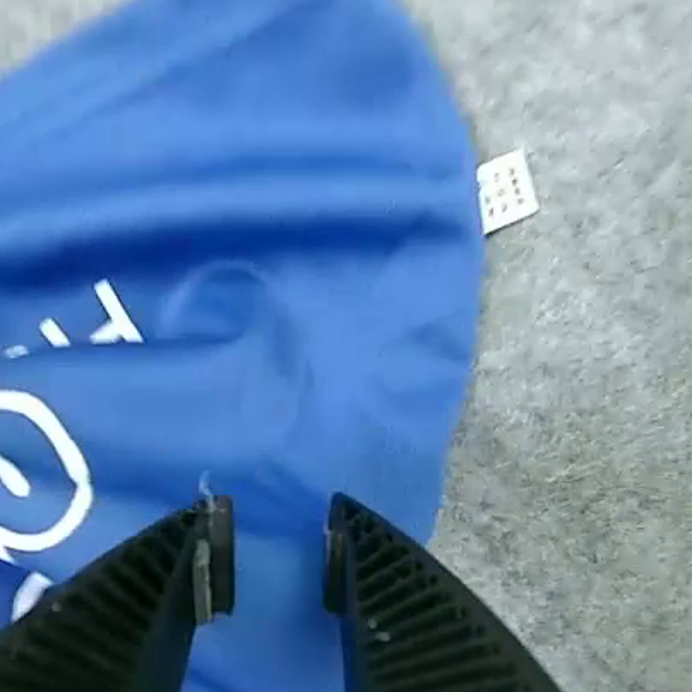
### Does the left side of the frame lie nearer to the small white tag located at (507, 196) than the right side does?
no

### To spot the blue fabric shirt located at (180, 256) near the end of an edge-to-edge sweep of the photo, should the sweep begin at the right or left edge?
right

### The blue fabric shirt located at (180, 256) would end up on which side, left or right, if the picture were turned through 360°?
left

